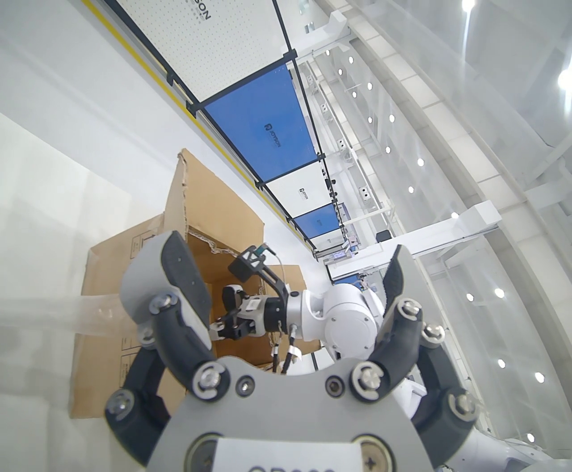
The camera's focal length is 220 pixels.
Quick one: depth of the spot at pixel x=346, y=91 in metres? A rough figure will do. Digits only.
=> 7.3
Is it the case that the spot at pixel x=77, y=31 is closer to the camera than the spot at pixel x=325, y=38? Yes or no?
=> yes
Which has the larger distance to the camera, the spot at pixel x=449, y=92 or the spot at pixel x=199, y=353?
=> spot at pixel x=449, y=92
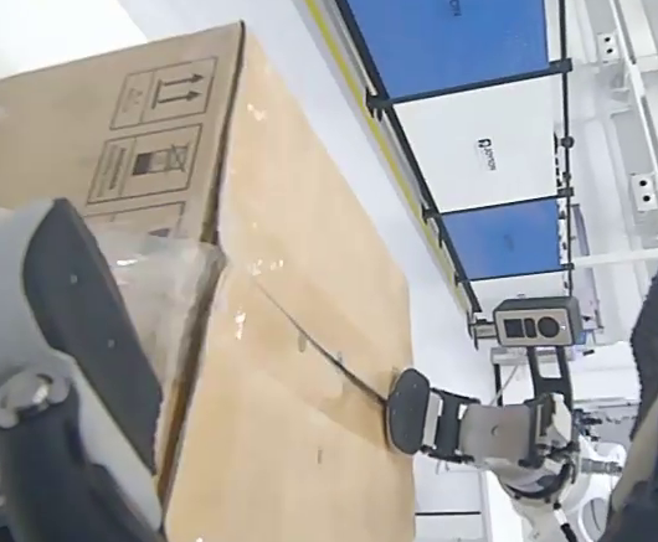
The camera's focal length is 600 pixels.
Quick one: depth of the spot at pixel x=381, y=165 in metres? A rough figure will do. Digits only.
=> 3.4
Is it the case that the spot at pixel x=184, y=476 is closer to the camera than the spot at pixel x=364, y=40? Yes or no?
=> yes
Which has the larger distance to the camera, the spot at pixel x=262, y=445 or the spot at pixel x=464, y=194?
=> spot at pixel x=464, y=194
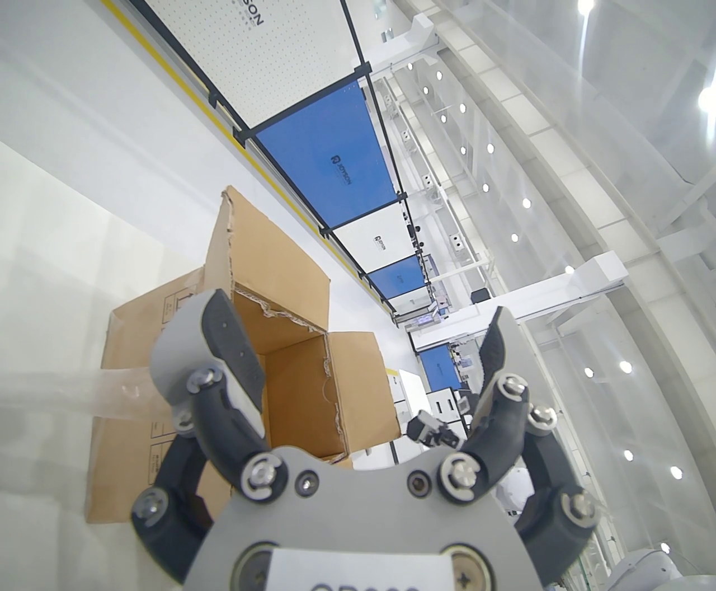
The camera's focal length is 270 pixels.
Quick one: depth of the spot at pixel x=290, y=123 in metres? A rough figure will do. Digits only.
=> 2.1
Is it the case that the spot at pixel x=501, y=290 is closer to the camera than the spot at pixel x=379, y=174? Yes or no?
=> no
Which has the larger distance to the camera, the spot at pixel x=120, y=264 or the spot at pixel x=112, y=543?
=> spot at pixel x=120, y=264
